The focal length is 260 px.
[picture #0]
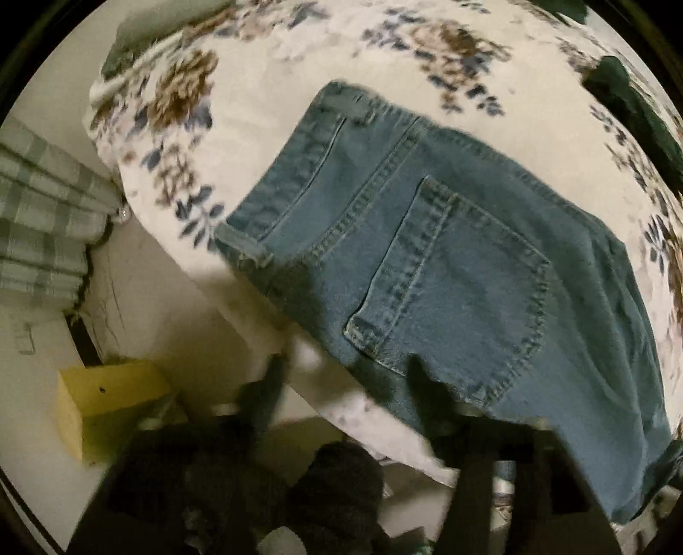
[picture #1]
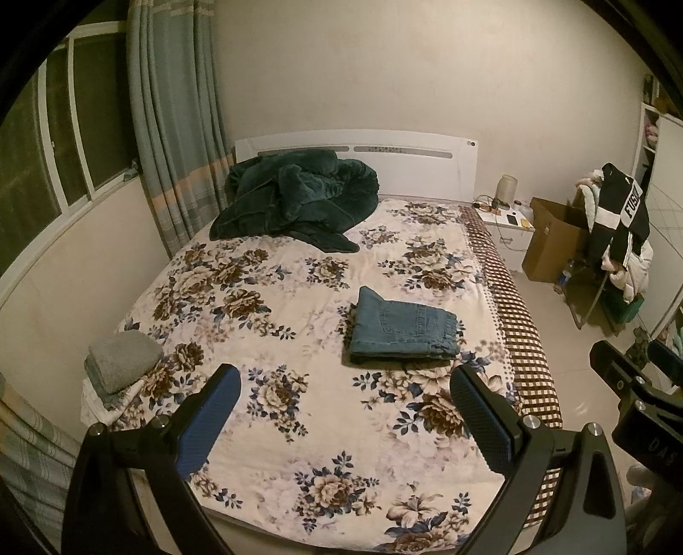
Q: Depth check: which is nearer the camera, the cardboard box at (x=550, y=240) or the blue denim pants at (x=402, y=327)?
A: The blue denim pants
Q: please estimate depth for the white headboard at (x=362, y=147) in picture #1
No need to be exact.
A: About 1544 millimetres
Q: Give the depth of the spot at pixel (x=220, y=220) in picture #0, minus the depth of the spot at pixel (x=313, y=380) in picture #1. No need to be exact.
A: -552 millimetres
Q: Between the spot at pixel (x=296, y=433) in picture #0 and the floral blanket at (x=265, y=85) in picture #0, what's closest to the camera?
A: The floral blanket at (x=265, y=85) in picture #0
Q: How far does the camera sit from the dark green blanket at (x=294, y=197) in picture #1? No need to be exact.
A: About 1203 millimetres
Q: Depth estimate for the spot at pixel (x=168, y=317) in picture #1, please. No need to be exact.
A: About 882 millimetres
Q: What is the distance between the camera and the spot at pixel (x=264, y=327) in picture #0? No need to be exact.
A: About 150 millimetres
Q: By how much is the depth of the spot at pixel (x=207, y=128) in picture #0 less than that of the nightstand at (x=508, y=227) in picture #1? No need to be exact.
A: 1299 millimetres
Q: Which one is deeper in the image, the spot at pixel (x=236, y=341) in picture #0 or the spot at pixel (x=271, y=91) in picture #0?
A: The spot at pixel (x=236, y=341) in picture #0
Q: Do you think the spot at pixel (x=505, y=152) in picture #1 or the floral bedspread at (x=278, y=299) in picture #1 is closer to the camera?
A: The floral bedspread at (x=278, y=299) in picture #1
